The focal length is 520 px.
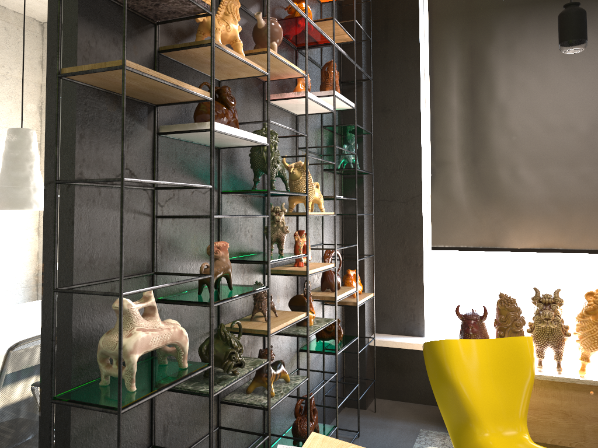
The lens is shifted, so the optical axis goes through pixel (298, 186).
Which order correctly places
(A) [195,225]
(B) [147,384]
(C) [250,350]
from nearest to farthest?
(B) [147,384] < (A) [195,225] < (C) [250,350]

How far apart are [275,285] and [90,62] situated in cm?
178

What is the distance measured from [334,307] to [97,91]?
2.83 metres

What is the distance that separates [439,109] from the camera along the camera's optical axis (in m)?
4.42

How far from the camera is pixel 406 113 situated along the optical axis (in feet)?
14.9

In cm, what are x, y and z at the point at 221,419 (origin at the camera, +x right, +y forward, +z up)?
(-37, 250, -113)

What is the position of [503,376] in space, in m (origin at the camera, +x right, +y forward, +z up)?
(1.18, 2.97, -1.09)

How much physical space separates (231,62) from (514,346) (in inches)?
89.4

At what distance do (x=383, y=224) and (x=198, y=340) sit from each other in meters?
2.55

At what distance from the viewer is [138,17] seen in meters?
2.01

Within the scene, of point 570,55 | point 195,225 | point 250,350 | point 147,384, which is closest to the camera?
point 147,384

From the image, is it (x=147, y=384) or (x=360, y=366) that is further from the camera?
(x=360, y=366)

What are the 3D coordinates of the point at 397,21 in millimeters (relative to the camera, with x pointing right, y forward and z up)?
(875, 4595, 1467)

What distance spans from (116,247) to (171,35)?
935 millimetres

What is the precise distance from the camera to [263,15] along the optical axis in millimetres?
3037

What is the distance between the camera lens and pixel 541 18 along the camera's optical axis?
163 inches

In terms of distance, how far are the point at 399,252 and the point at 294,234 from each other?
1.72 meters

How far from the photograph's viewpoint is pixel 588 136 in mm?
3988

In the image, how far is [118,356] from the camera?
1635 millimetres

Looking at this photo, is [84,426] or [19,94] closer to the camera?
[19,94]

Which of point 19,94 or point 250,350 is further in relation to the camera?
point 250,350

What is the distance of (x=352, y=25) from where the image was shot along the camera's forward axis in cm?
444

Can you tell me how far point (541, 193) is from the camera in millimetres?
4078
